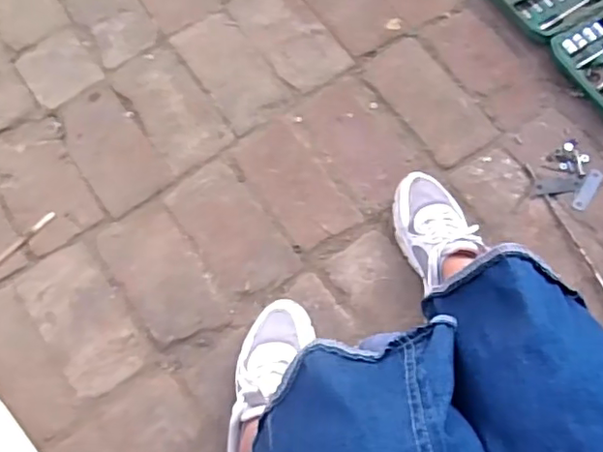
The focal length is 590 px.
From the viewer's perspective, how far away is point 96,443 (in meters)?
0.815

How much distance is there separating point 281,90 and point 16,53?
1.536ft

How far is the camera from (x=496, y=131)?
3.036ft

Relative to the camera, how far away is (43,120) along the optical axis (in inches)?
40.96

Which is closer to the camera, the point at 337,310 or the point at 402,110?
the point at 337,310

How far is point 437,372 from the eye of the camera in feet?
1.156

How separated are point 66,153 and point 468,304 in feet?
2.545

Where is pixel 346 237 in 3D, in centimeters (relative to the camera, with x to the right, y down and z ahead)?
(7.2, 1.9, 89.6)

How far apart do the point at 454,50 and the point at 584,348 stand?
2.402 feet

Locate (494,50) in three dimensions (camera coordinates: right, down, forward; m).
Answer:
(0.320, -0.286, 0.971)

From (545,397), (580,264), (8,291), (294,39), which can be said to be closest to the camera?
(545,397)

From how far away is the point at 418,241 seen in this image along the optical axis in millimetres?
803

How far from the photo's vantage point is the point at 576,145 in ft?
2.967

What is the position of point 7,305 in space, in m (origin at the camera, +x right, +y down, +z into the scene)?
(-0.427, 0.120, 0.909)

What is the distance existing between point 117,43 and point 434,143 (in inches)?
22.29

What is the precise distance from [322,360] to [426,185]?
495mm

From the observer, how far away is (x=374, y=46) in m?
1.008

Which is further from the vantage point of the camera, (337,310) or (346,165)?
(346,165)

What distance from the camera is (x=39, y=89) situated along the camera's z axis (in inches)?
41.40

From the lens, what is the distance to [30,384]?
859 mm

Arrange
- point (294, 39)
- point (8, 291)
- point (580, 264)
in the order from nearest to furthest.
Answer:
point (580, 264), point (8, 291), point (294, 39)

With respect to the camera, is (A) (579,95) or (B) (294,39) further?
(B) (294,39)

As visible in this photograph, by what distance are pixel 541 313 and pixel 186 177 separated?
27.57 inches
